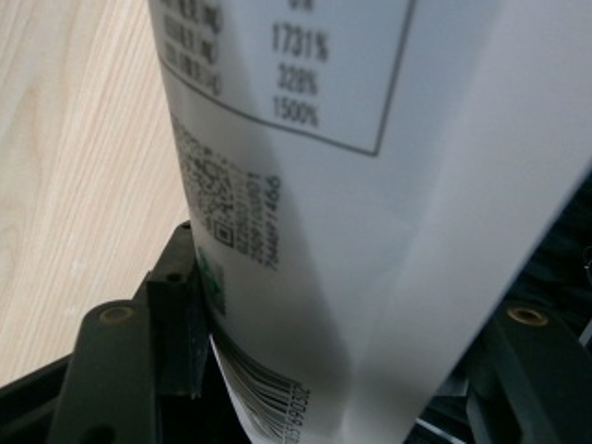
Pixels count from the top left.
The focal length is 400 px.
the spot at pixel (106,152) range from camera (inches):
9.8
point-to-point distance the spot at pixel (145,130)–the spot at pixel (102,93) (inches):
2.5
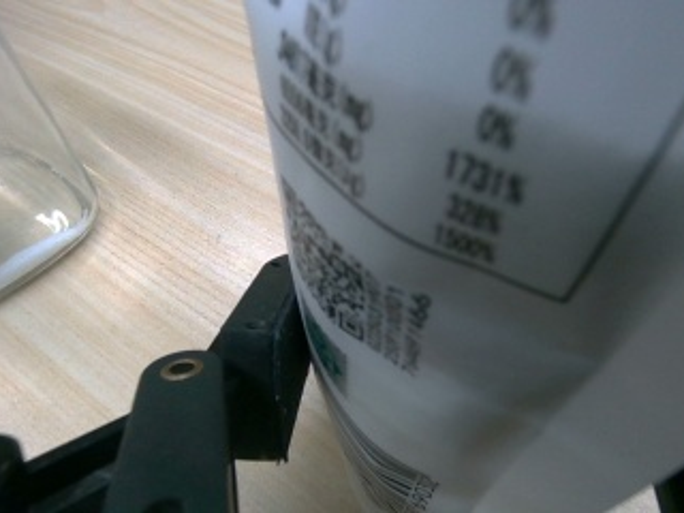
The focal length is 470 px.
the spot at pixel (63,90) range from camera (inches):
8.1
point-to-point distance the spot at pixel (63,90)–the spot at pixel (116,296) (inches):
4.6
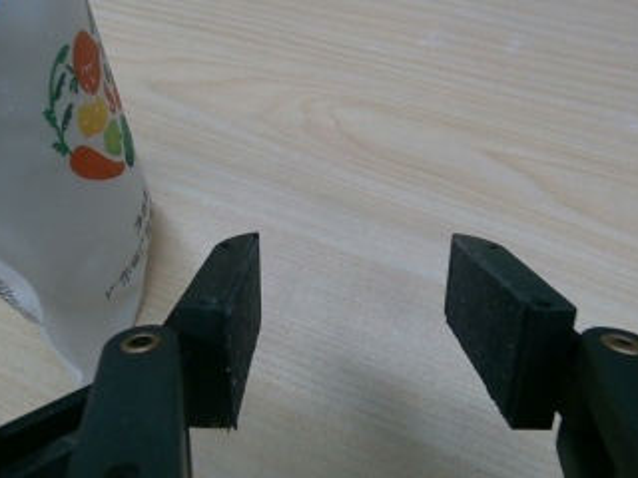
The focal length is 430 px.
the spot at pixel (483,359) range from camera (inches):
3.2
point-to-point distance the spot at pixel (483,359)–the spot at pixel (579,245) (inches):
3.9
